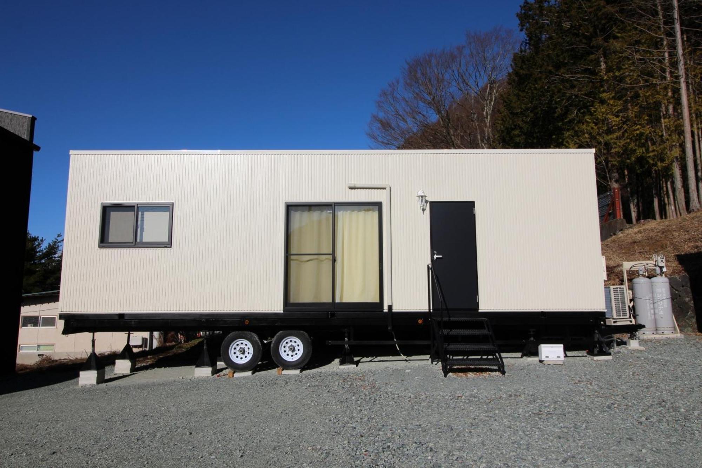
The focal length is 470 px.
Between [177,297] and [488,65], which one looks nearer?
[177,297]

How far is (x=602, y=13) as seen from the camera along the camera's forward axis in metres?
14.8

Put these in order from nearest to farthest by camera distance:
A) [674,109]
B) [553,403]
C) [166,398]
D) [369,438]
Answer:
[369,438]
[553,403]
[166,398]
[674,109]

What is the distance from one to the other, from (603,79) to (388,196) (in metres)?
12.1

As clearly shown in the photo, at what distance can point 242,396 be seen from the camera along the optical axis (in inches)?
199

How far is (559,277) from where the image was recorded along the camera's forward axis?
247 inches

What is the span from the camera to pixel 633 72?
45.8ft

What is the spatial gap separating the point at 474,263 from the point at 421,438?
126 inches

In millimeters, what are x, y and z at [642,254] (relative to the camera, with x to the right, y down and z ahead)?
(7196, 512, 11516)

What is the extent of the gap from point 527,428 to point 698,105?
44.6 ft

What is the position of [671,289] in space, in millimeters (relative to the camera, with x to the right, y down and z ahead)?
(6251, 1076, 9094)

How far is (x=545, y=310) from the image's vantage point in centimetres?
621

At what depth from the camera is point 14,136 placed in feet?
28.0

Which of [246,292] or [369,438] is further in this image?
[246,292]

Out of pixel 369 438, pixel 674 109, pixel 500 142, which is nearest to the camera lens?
pixel 369 438

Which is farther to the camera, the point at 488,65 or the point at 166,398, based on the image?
the point at 488,65

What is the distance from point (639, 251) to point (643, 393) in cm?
843

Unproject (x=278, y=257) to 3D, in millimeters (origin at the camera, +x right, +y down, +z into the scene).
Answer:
(-981, 315, 6340)

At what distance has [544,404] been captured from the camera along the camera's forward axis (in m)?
4.31

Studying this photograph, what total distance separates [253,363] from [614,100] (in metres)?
13.8

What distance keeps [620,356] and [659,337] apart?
2.38m

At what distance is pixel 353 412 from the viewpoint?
14.1 feet

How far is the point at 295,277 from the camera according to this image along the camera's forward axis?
637cm
